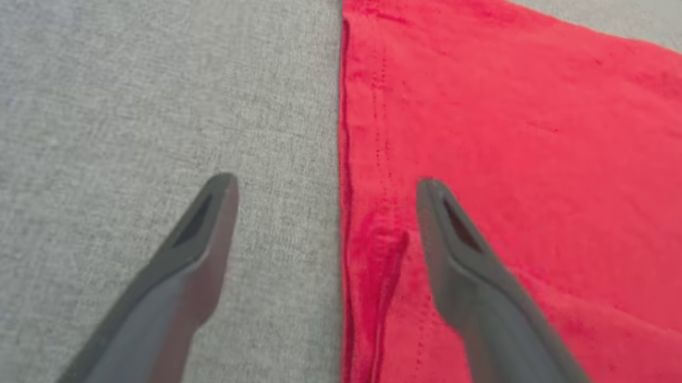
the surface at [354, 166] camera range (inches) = 6.4
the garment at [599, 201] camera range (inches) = 7.7
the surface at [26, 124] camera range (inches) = 5.4
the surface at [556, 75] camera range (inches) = 9.1
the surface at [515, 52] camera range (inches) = 9.0
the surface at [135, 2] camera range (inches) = 6.9
